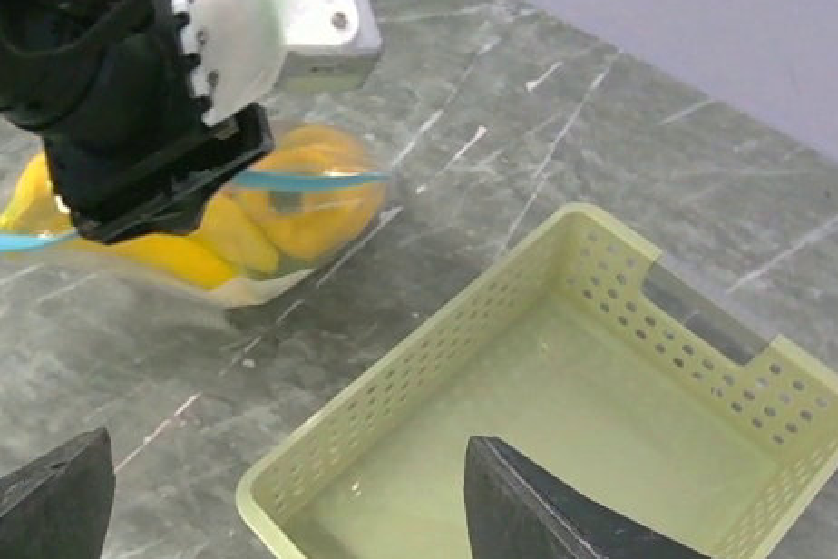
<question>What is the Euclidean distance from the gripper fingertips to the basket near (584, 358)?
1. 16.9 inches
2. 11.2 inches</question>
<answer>1</answer>
